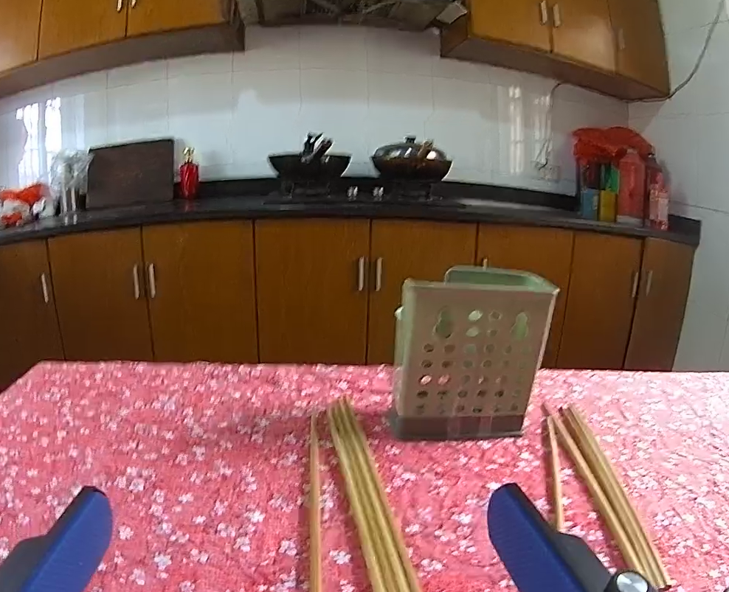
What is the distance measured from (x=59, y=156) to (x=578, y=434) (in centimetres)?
209.6

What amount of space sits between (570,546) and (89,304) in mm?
1635

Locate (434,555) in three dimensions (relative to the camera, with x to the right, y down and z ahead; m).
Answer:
(0.048, 0.159, 0.249)

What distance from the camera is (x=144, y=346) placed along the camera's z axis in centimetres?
144.6

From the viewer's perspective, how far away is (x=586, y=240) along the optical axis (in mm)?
1595

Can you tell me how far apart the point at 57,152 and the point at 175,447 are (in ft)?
6.708

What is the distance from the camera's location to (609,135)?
1.938 metres

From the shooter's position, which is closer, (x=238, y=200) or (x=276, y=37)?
(x=238, y=200)

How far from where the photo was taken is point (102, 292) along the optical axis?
137.2 cm

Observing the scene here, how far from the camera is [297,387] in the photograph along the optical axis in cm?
46.9

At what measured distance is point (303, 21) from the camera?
5.673 feet

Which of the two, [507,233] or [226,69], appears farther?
[226,69]

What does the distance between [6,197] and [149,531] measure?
6.904 ft

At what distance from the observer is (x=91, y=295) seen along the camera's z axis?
4.491ft

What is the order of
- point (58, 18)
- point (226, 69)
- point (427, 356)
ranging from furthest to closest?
1. point (226, 69)
2. point (58, 18)
3. point (427, 356)

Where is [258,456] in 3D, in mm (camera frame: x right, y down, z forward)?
(-85, 130, 345)

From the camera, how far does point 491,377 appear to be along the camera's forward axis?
1.236 feet

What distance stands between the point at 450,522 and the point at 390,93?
1.948 metres

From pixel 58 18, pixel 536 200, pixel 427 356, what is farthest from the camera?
pixel 536 200

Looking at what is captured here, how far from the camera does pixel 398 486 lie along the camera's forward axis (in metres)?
0.320

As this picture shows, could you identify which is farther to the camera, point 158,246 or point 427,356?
point 158,246

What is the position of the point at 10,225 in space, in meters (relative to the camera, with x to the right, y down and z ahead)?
(-1.468, -0.366, 1.484)

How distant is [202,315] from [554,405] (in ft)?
4.097
